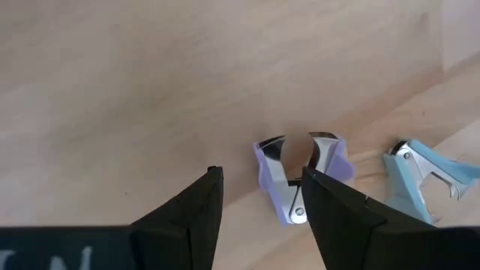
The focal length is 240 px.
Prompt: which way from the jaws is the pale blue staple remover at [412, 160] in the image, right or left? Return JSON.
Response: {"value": "right"}

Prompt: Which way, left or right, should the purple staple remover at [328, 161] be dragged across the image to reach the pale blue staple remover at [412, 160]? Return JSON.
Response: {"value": "right"}

